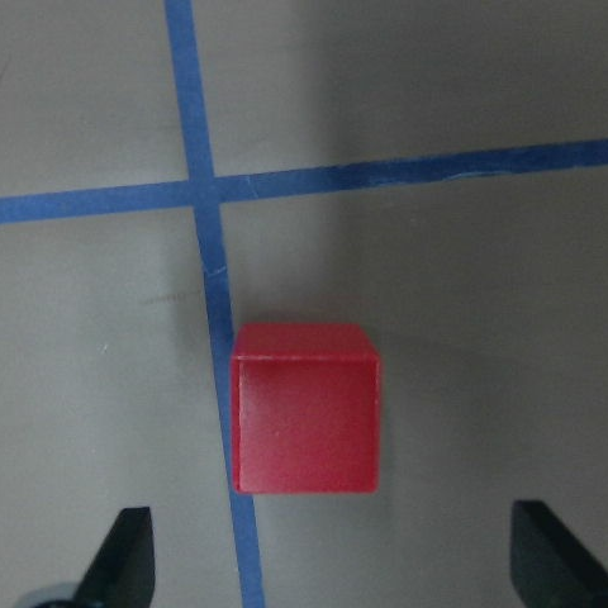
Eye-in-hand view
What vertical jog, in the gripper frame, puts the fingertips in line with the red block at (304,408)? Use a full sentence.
In the gripper's frame, the red block at (304,408) sits relative to its pointing line, up or down, at 2.5 centimetres up.

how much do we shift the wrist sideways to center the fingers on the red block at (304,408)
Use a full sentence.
The left/right displacement of the red block at (304,408) relative to the tool tip is 0.6 centimetres to the left.

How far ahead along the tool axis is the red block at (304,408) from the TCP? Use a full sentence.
Depth-wise, along the approach, the red block at (304,408) lies in front of the fingers by 2.0 centimetres.

